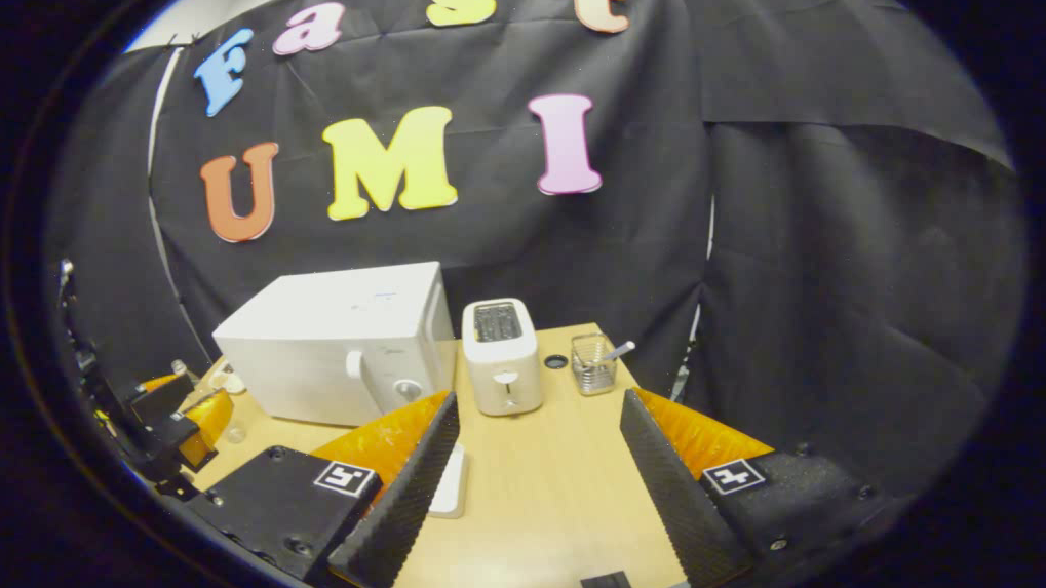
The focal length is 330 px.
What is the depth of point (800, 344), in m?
0.62
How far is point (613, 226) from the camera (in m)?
0.92
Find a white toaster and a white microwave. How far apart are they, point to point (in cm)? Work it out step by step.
White toaster: at (498, 331), depth ≈ 60.0 cm
White microwave: at (339, 342), depth ≈ 43.2 cm
Offset across the image ≈ 23.2 cm
Depth offset = 60.0 - 43.2 = 16.8 cm
Straight-line distance = sqrt(offset across the image^2 + depth offset^2) = sqrt(23.2^2 + 16.8^2) = 28.6 cm
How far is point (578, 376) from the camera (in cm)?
62.7
